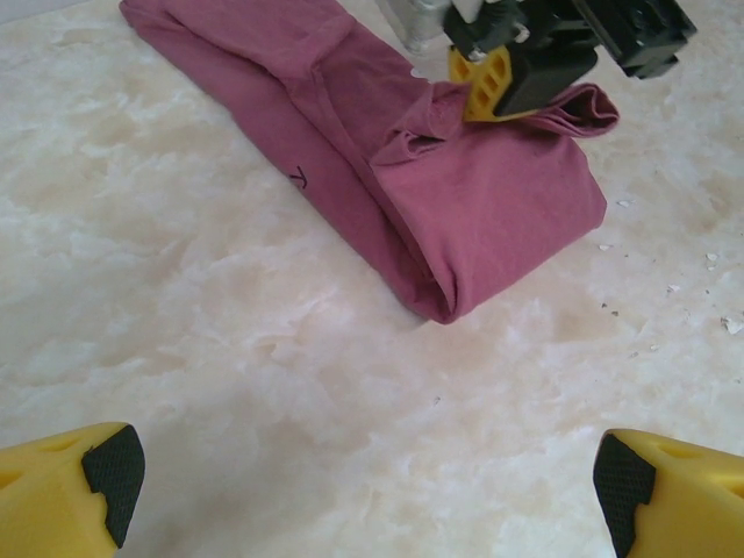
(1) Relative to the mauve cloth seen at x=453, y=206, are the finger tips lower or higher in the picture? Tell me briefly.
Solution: The finger tips are lower in the picture.
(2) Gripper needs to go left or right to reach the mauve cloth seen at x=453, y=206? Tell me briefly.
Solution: Pretty sure it's right.
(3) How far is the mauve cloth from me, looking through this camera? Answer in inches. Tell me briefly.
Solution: Roughly 10.1 inches.
